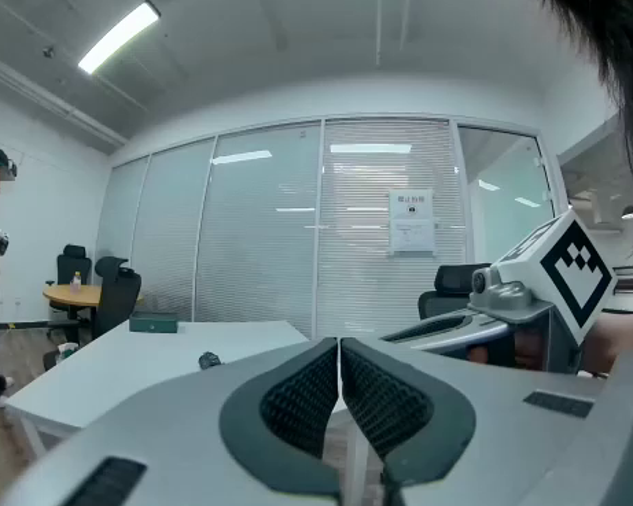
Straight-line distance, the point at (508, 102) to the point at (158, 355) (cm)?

About 308.7 cm.

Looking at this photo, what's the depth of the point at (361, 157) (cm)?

About 146.4 cm.

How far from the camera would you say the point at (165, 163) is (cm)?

About 193.2 cm.

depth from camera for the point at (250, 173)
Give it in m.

About 1.667 m.

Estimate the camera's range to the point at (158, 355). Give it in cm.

About 66.5 cm.

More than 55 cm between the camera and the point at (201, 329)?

Yes.

